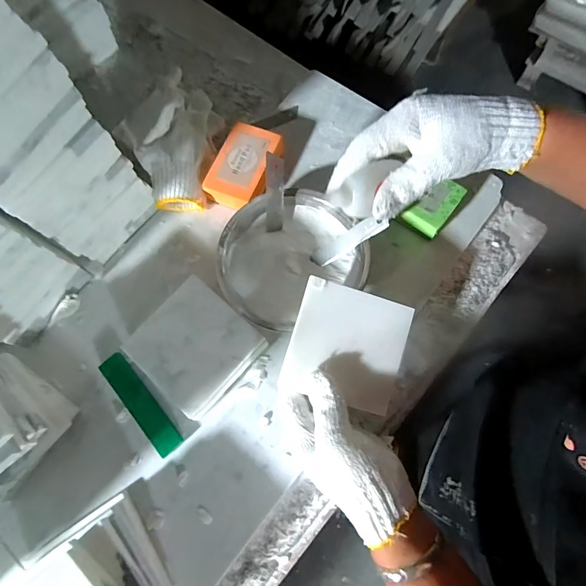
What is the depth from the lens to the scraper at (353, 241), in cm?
38.1
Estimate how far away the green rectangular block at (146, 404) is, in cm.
36.7
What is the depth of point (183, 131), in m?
0.398
